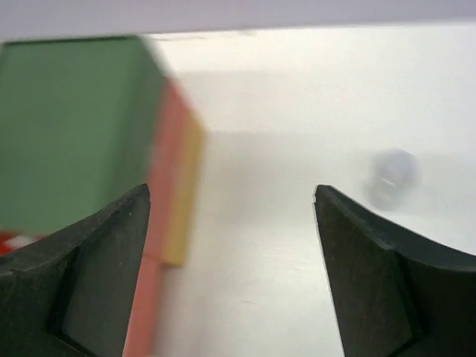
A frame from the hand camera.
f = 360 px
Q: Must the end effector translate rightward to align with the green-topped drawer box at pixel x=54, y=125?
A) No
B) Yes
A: A
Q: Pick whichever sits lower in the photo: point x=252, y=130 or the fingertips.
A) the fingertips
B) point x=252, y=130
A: A
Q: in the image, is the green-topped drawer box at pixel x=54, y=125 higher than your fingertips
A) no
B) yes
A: B
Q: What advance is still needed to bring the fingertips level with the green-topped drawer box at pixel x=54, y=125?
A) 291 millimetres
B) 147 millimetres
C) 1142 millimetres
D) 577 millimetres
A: B
